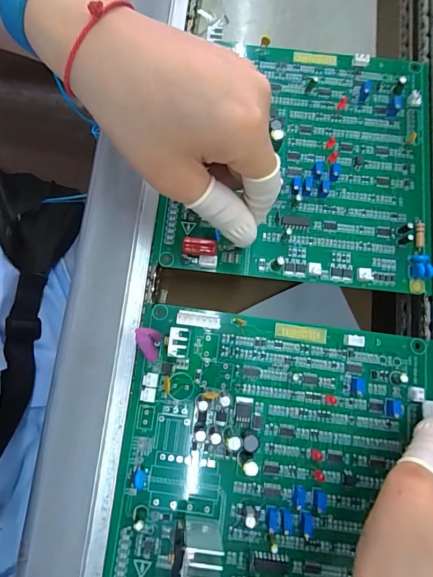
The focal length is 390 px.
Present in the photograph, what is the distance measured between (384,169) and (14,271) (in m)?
0.323

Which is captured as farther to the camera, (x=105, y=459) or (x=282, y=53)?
(x=282, y=53)

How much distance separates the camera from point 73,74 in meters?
0.154

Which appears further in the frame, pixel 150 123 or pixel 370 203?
pixel 370 203

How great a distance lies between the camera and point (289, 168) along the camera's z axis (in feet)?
0.885

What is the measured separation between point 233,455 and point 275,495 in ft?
0.110

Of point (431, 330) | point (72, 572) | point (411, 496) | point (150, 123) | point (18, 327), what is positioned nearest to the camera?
point (150, 123)

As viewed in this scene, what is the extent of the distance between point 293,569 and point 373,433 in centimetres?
9.0

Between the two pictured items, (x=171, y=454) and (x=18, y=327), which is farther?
(x=18, y=327)

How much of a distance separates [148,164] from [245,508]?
0.204 metres

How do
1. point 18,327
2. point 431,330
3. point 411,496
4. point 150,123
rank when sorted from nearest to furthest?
1. point 150,123
2. point 411,496
3. point 431,330
4. point 18,327

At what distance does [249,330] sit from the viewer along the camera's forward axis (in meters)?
0.255

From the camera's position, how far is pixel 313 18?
1.362ft

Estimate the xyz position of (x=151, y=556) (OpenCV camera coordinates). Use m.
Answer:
(-0.038, 0.153, 0.235)

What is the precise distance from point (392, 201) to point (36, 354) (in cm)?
31.6

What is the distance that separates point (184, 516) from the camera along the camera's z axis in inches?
9.41

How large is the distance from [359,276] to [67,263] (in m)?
0.285

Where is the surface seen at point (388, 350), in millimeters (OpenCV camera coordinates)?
(111, 39, 258)

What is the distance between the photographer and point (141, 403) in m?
0.244

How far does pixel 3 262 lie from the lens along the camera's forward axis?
0.344 m

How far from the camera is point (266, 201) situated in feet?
0.634

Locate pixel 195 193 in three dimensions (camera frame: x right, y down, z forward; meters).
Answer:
(-0.010, -0.046, 0.181)

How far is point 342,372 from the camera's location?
0.835ft
